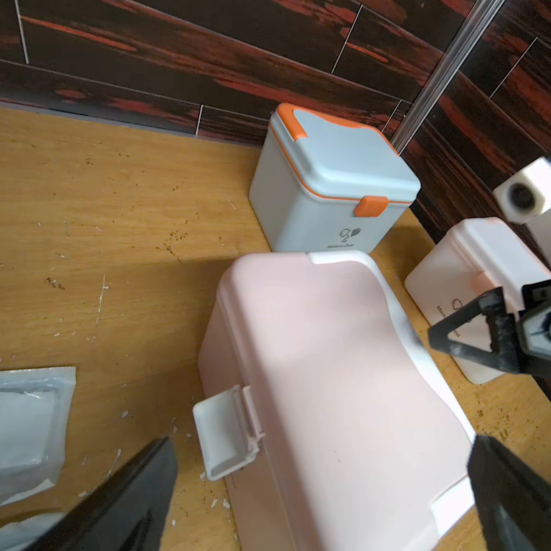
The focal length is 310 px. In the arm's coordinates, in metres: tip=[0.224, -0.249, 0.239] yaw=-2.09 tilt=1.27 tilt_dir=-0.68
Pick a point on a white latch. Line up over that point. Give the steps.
White latch: pixel (227, 423)
Where the gripper would land: (182, 539)
Gap right in the picture: about -0.003 m
Gap up in the picture: about 0.049 m
Picture right, in the arm's axes = (cos(yaw), sin(yaw)) = (cos(-2.09), sin(-2.09)) = (-0.496, -0.868)
Picture up, in the arm's axes = (-sin(yaw), cos(yaw)) = (0.868, -0.496)
Move = gap right * picture right + gap up * picture up = -0.003 * (-0.496, -0.868) + 0.049 * (0.868, -0.496) = (0.044, -0.022) m
New position = tip + move = (0.224, -0.249) + (0.044, -0.022) = (0.268, -0.271) m
Distance to move = sqrt(0.044^2 + (-0.022)^2) = 0.049 m
Lined up before the move (within 0.02 m)? 0.049 >= 0.02, so no
